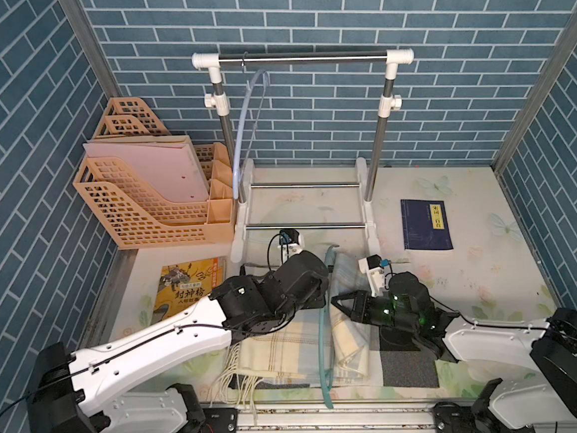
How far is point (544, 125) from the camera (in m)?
1.05
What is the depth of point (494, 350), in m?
0.56
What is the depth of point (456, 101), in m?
1.07
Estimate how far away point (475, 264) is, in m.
1.03
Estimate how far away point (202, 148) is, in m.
1.19
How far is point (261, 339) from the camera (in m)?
0.84
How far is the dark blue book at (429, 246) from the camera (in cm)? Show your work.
Real span: about 14.1 cm
Opposite edges: (403, 244), (455, 248)
Span in the image = sqrt((455 - 403)^2 + (248 - 244)^2) = 52 px
Focal length: about 370 px
Distance from the camera = focal length * real span / span in the image = 370 * 14.1 / 52 = 100.3 cm
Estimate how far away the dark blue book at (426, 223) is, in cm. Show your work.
Real span: about 13.9 cm
Opposite edges: (402, 223), (449, 223)
Span in the image = 449 - 402 = 47 px
Distance from the camera = focal length * real span / span in the image = 370 * 13.9 / 47 = 109.4 cm
